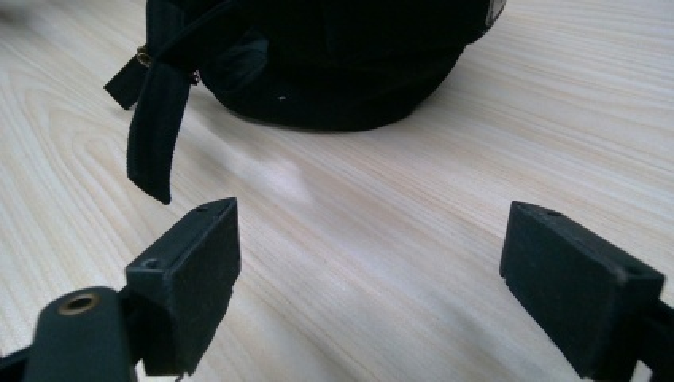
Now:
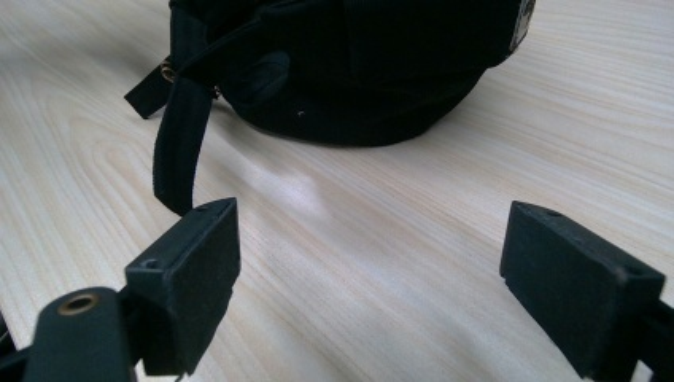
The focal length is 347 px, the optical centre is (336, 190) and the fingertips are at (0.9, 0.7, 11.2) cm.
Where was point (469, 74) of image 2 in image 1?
[447, 51]
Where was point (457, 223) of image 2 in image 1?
[439, 203]
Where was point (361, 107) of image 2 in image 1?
[342, 90]
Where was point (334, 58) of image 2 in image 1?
[310, 37]
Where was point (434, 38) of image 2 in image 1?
[408, 14]
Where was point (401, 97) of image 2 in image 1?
[380, 79]
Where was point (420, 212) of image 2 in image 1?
[403, 193]
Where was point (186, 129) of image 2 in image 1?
[163, 114]
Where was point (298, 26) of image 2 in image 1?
[271, 5]
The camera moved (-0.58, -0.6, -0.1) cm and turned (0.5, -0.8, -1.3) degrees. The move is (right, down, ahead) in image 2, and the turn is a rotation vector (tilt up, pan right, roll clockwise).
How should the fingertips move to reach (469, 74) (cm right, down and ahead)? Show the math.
Same point in image 1: (447, 51)
Lens distortion: small, but the parallax is too slight for a reliable depth
Depth ≈ 13.4 cm
Right of the camera = (x - centre x) * depth / focal length = (469 - 336) * 13.4 / 347 = 5.1 cm
Down from the camera = (y - centre y) * depth / focal length = (74 - 190) * 13.4 / 347 = -4.5 cm
Offset = (right, down, depth) - fingertips = (5.1, -4.5, 13.4) - (0.9, 0.7, 11.2) = (4.2, -5.2, 2.2) cm
Between the fingers? no
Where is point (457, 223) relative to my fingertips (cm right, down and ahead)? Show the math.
Same point in image 1: (439, 203)
Lens distortion: small
With the camera's turn undone = (439, 203) rotated by (-0.5, 0.8, 1.3) degrees = (444, 208)
Parallax in y = 208 - 223 = -15 px
Pixels from centre = 208 - 190 = 18 px
Depth = (focal length * move down - pixels from centre * move ahead) / parallax = (347 * (-0.6) - 18 * (-0.1)) / (-15) = (-208.2 - (-1.8)) / (-15) = -206.4 / (-15) = 13.8 cm
Right of the camera = (x - centre x) * depth / focal length = (457 - 336) * 13.8 / 347 = 4.8 cm
Down from the camera = (y - centre y) * depth / focal length = (223 - 190) * 13.8 / 347 = 1.3 cm
Offset = (right, down, depth) - fingertips = (4.8, 1.3, 13.8) - (0.9, 0.7, 11.2) = (3.9, 0.6, 2.6) cm
Between the fingers? no
